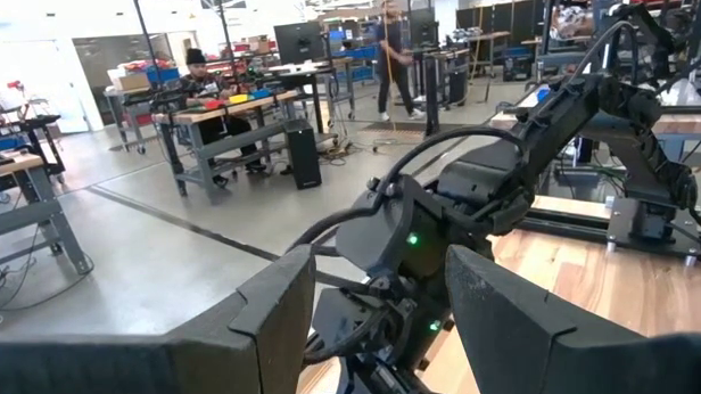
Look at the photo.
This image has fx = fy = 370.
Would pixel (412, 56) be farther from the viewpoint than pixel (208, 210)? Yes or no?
Yes
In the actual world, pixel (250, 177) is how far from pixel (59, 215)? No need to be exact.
187 cm
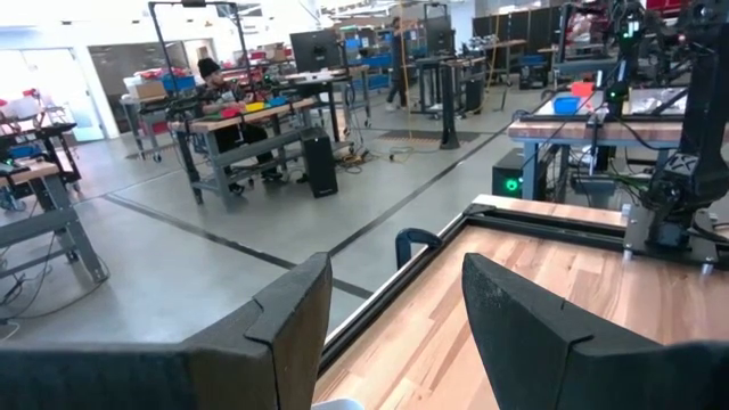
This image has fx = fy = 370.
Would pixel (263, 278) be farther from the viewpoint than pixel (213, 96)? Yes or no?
No
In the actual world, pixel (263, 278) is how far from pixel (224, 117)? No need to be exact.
165 cm
